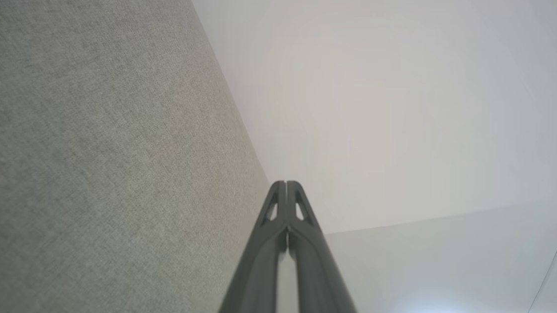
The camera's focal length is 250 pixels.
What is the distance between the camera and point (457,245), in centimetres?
72 centimetres.
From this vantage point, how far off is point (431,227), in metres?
0.71 metres.
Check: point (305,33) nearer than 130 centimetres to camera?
Yes.
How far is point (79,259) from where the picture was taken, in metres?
0.14 metres.
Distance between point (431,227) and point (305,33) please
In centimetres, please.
65 centimetres.
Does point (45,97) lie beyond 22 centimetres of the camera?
No.
